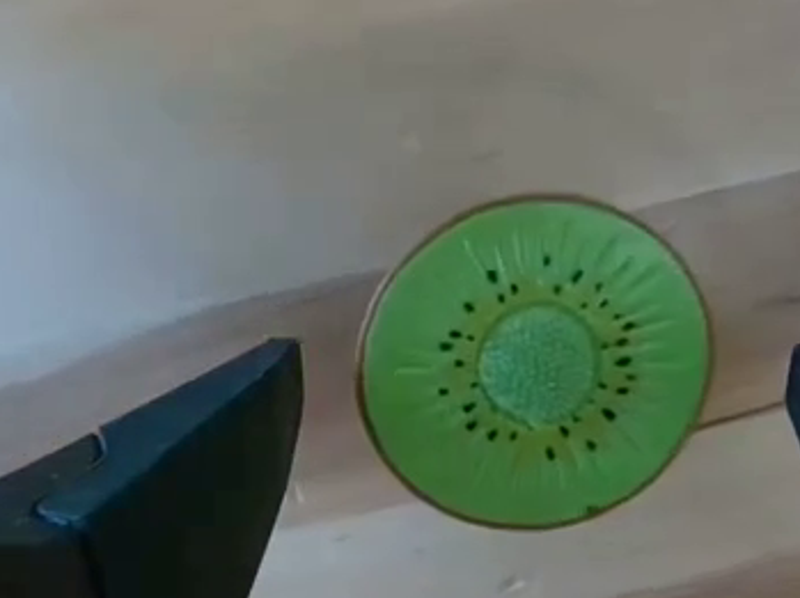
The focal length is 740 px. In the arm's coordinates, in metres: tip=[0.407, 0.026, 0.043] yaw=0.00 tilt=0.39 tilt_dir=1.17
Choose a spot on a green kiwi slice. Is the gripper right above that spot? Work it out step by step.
Green kiwi slice: at (532, 349)
Going straight down, the gripper lands at: (543, 378)
Offset right in the image ≈ -0.002 m
Offset up in the image ≈ 0.005 m
Image right, in the arm's axes = (cos(yaw), sin(yaw)) = (cos(0.00), sin(0.00)) = (1.000, 0.000)
Image up, in the arm's axes = (-sin(yaw), cos(yaw)) = (0.000, 1.000)
Move = offset right × image right + offset up × image up = -0.002 × (1.000, 0.000) + 0.005 × (0.000, 1.000) = (-0.002, 0.005) m
New position = tip + move = (0.407, 0.026) + (-0.002, 0.005) = (0.405, 0.031) m
Distance to move = √((-0.002)² + 0.005²) = 0.005 m
Lined up (within 0.02 m)? 0.005 < 0.02, so yes
